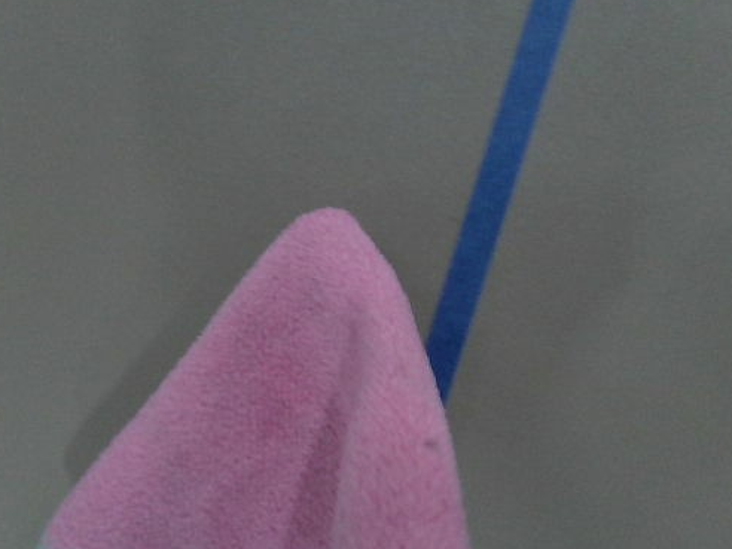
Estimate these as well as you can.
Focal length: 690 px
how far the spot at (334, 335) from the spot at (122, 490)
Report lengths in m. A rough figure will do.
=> 0.07
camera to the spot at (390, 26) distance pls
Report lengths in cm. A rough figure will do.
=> 17
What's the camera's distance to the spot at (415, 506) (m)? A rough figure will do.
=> 0.15
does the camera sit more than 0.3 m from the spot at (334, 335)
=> no
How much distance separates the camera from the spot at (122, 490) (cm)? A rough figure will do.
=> 18
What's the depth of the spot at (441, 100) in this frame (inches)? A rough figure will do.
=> 7
